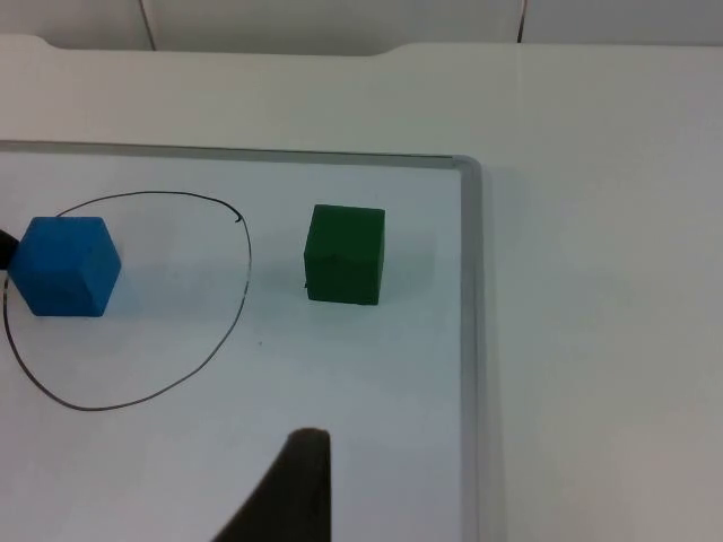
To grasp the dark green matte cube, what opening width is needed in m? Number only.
0.052
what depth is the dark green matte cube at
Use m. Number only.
0.449
